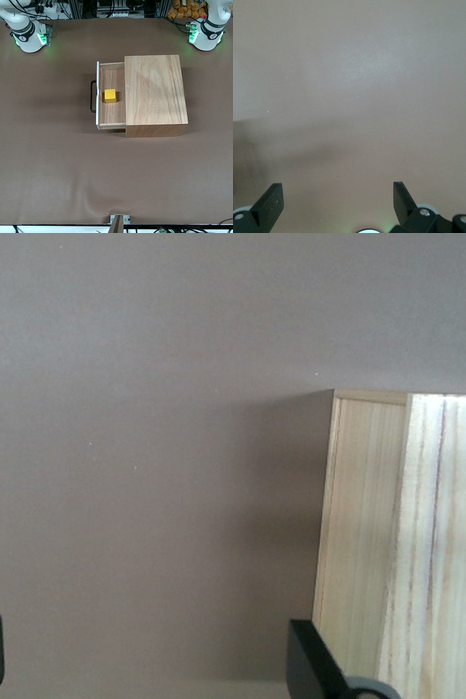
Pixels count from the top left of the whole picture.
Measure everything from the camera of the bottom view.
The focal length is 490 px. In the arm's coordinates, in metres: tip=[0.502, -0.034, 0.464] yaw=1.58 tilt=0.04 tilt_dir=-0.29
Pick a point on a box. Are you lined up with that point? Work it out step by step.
Box: pixel (454, 560)
Where the gripper would land: (173, 466)
Error right in the image ≈ 0.254 m
Error up in the image ≈ -0.061 m
Image right, in the arm's axes = (cos(yaw), sin(yaw)) = (cos(1.58), sin(1.58)) = (-0.009, 1.000)
Image up, in the arm's axes = (-sin(yaw), cos(yaw)) = (-1.000, -0.009)
Move = error right · image right + error up · image up = 0.254 · (-0.009, 1.000) + (-0.061) · (-1.000, -0.009) = (0.059, 0.255) m
Target = tip + move = (0.502, -0.034) + (0.059, 0.255) = (0.561, 0.221) m
Distance to move = √(0.059² + 0.255²) = 0.262 m
Lined up (within 0.02 m)? 0.262 ≥ 0.02, so no
